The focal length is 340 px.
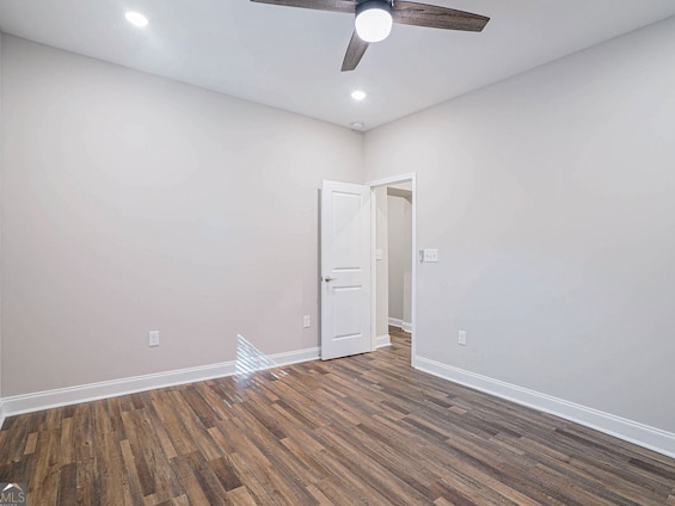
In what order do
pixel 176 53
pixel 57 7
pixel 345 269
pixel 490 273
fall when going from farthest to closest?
pixel 345 269 > pixel 490 273 > pixel 176 53 > pixel 57 7

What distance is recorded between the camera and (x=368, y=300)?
449 cm

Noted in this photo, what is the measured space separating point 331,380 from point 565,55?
11.5 feet

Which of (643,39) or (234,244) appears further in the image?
(234,244)

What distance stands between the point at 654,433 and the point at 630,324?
2.40ft

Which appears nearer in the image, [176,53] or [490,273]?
[176,53]

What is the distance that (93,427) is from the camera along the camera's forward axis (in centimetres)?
245

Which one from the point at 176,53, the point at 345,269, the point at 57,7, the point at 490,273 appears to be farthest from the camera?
the point at 345,269

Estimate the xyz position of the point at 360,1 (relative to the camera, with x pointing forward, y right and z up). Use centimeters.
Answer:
(183, 12, 134)

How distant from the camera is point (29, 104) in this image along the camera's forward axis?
2.66m

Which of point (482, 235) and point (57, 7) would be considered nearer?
point (57, 7)

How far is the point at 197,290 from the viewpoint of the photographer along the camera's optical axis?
3409 millimetres

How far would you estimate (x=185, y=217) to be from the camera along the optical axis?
335cm

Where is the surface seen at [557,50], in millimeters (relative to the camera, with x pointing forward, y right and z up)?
(2730, 1725, 1591)

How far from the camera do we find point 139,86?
10.2 ft

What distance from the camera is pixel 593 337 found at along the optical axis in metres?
2.67

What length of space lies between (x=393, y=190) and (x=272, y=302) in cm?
290

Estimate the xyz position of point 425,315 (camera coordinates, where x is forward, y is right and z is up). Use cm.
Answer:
(386, 99, -70)

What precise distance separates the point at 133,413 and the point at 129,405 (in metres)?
0.18

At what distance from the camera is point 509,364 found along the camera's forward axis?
315 centimetres

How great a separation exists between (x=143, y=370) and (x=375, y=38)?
326 centimetres

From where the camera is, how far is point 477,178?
3438 millimetres

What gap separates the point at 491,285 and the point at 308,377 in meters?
2.04
